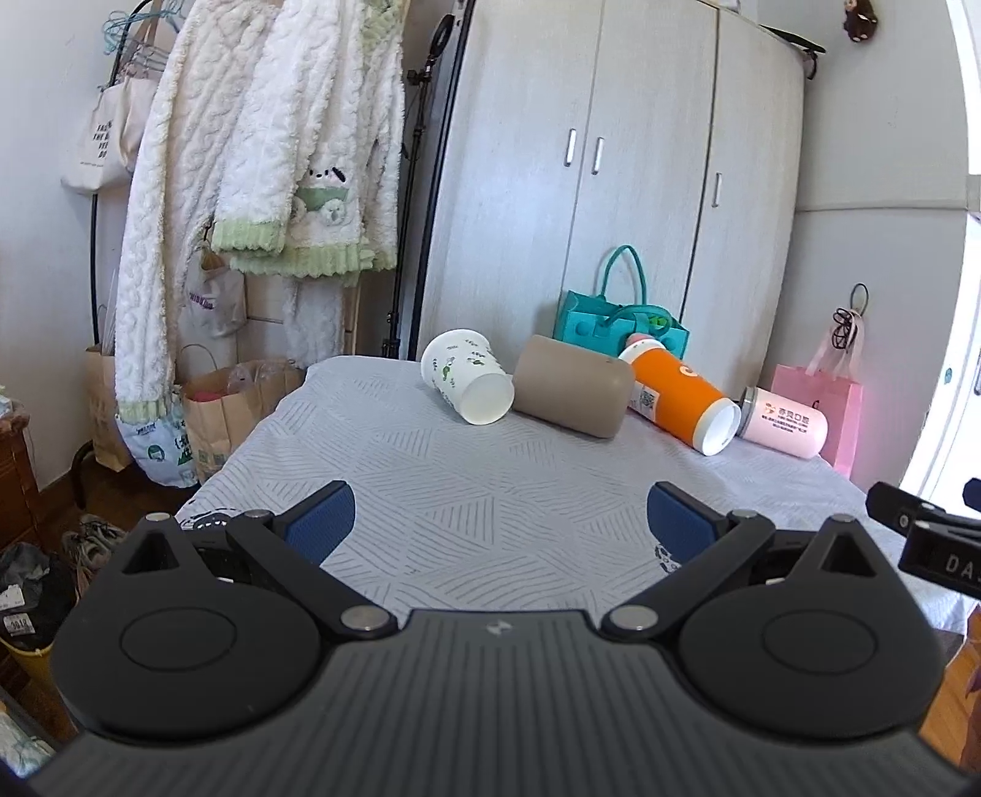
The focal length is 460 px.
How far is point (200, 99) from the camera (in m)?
0.630
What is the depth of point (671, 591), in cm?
6.4
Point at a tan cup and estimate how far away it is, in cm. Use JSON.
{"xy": [577, 388], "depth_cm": 40.3}
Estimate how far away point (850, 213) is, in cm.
90.4
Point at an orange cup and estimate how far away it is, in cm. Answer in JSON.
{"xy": [672, 396], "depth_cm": 44.1}
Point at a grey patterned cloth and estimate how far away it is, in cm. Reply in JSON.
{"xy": [519, 513], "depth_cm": 28.3}
